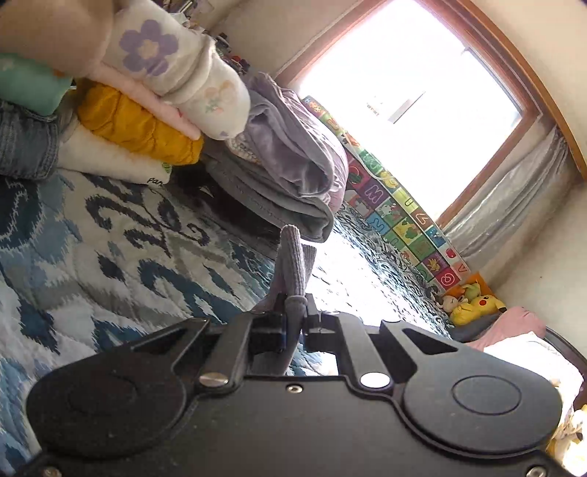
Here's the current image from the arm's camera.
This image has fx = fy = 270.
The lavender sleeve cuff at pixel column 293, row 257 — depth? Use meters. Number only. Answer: 0.13
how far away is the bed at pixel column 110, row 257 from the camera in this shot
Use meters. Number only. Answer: 0.20
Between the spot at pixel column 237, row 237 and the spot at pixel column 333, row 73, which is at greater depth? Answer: spot at pixel column 333, row 73
